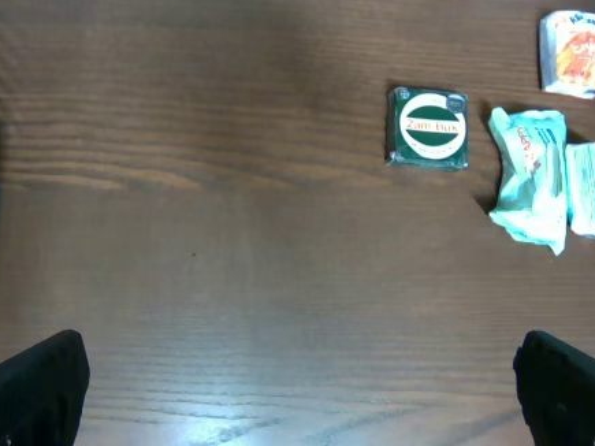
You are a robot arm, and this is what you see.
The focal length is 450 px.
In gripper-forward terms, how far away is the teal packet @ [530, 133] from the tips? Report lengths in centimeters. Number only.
28.6
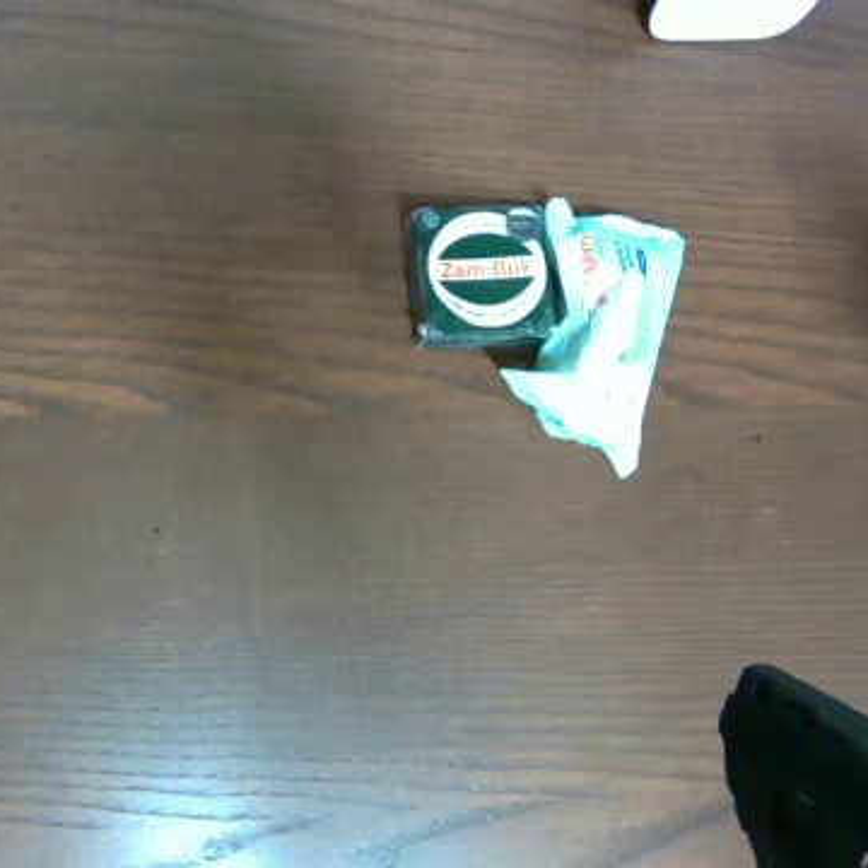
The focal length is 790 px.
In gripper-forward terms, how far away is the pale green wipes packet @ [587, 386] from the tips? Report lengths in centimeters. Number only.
25.0
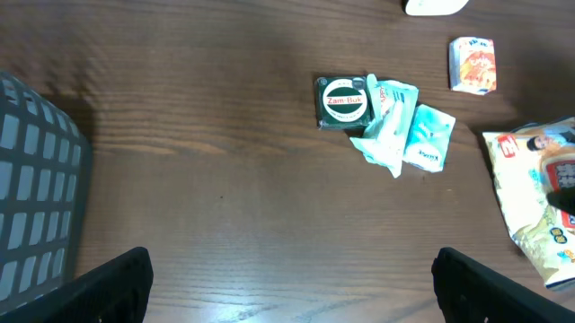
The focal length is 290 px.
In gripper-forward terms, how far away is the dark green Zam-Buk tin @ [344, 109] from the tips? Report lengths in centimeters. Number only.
28.3
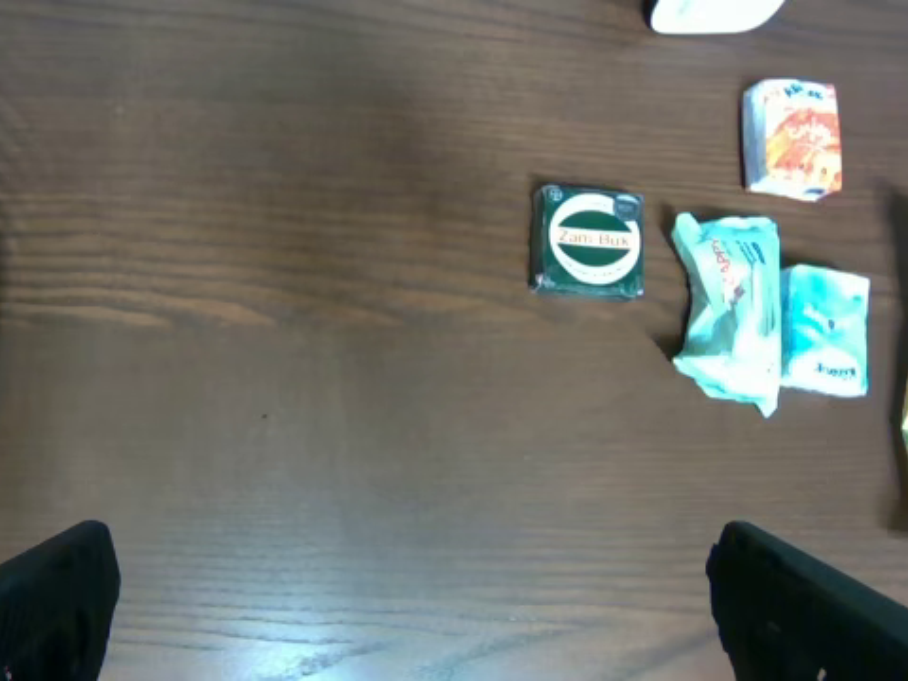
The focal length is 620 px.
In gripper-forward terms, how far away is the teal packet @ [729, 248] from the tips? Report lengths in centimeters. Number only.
28.6
